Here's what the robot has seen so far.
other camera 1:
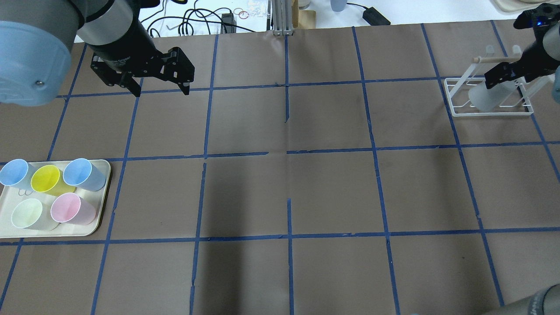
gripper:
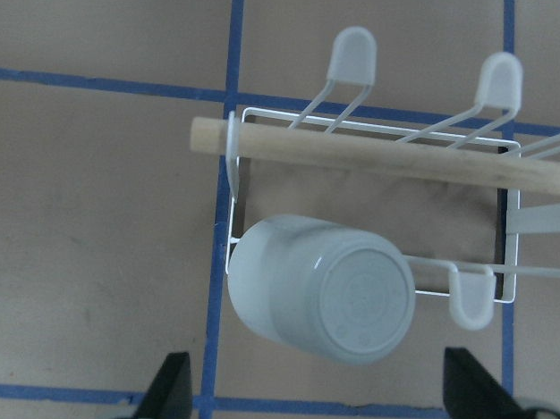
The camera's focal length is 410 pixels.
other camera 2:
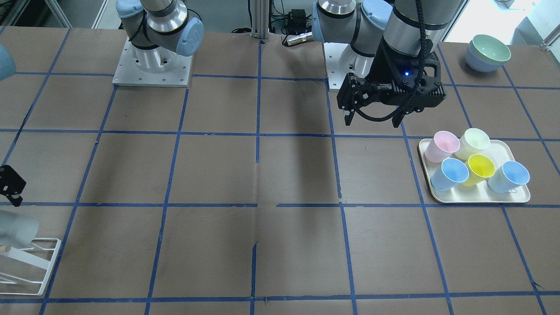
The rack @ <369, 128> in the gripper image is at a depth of 33.3 cm.
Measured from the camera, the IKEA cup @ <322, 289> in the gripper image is 16.5 cm away.
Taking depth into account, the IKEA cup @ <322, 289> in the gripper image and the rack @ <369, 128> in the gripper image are 20.2 cm apart.
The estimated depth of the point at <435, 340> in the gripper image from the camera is 32.6 cm.
